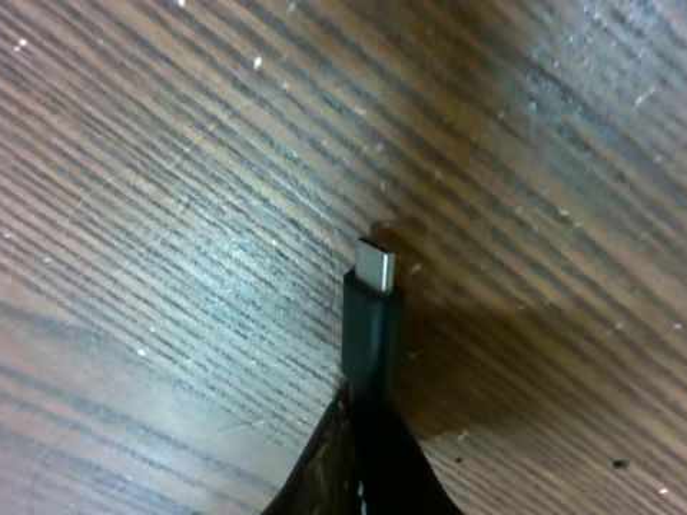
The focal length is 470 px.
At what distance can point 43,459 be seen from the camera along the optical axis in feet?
0.384

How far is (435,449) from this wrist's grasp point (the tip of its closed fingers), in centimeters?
1.4

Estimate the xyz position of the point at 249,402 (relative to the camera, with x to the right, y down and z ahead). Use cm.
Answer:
(-1.9, 3.0, 9.9)

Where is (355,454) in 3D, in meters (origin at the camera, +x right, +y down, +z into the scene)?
(0.002, 0.030, 0.071)

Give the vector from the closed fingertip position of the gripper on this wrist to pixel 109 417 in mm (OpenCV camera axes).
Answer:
(-58, 2, 13)

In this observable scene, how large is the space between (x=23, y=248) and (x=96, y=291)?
1.6 cm

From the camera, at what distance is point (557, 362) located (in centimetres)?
8.2

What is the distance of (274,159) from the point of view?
0.077m

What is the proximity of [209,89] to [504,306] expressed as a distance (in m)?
0.061

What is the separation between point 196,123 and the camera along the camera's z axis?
0.077m

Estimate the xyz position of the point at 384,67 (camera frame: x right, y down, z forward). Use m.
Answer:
(0.006, -0.028, 0.068)

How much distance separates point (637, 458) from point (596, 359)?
2.6 cm

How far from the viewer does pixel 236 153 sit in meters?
0.078

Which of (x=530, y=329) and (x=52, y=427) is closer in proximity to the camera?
(x=530, y=329)

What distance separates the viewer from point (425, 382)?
8.9cm

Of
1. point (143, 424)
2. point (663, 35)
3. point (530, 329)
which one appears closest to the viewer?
point (663, 35)

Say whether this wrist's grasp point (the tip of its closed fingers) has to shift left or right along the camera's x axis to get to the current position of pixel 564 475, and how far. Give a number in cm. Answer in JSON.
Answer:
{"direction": "right", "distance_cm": 4.0}

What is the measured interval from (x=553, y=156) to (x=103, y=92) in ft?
0.238

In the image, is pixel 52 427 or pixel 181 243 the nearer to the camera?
pixel 181 243

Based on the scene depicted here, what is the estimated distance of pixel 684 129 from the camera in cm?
6.4

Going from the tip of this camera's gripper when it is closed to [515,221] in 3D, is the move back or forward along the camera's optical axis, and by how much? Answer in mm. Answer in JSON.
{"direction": "back", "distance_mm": 21}

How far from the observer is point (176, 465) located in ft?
0.361

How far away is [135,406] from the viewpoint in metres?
0.105

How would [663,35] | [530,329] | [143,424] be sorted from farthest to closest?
[143,424] > [530,329] > [663,35]

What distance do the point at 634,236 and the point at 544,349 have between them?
25 mm

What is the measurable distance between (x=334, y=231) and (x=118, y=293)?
0.151 ft

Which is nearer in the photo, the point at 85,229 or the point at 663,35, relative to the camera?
the point at 663,35
